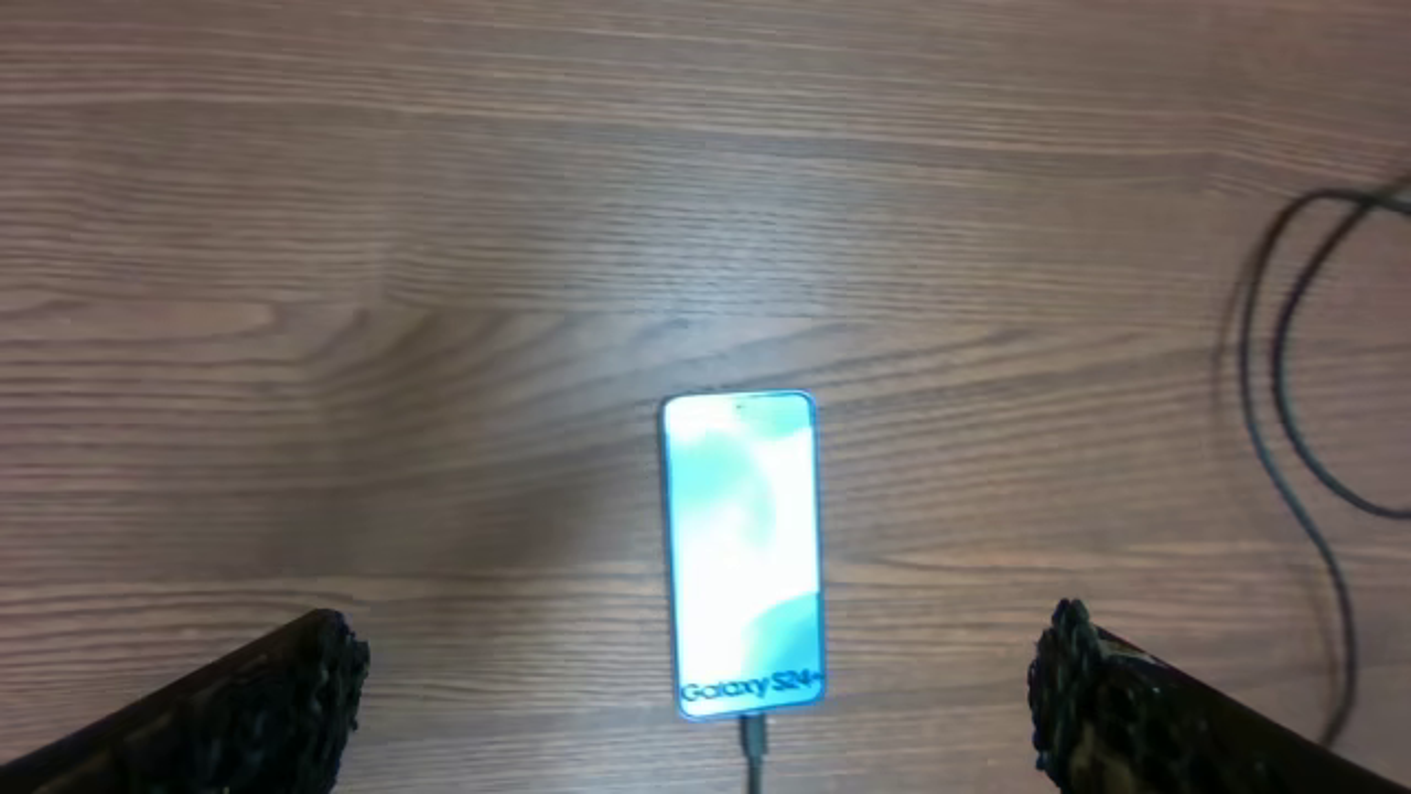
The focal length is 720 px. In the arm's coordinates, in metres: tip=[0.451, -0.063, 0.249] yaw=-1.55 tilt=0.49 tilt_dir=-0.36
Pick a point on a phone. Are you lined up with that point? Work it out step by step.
Phone: pixel (737, 437)
Where the gripper would land: (601, 463)
Gap right in the picture: about 0.064 m
Gap up in the picture: about 0.013 m
Picture right, in the arm's axes = (cos(yaw), sin(yaw)) = (cos(-1.55), sin(-1.55)) = (0.021, -1.000)
Picture up, in the arm's axes = (-sin(yaw), cos(yaw)) = (1.000, 0.021)
Move = gap right * picture right + gap up * picture up = 0.064 * (0.021, -1.000) + 0.013 * (1.000, 0.021) = (0.014, -0.064) m
New position = tip + move = (0.451, -0.063) + (0.014, -0.064) = (0.465, -0.127) m
Distance to move = sqrt(0.014^2 + (-0.064)^2) = 0.066 m
Lined up (within 0.02 m)? 0.066 >= 0.02, so no
